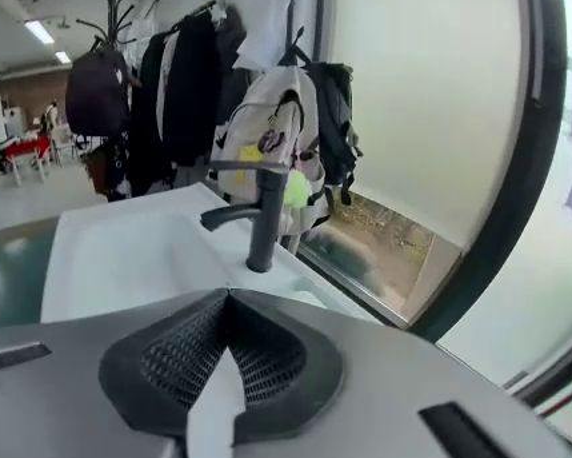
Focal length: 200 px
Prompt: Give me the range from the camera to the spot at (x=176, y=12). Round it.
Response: 38 in

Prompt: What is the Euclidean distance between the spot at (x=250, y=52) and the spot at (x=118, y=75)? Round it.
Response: 25 in

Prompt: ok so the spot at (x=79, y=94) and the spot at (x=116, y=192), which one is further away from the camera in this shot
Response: The spot at (x=116, y=192)

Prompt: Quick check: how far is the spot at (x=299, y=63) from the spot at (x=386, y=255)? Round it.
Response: 64 in

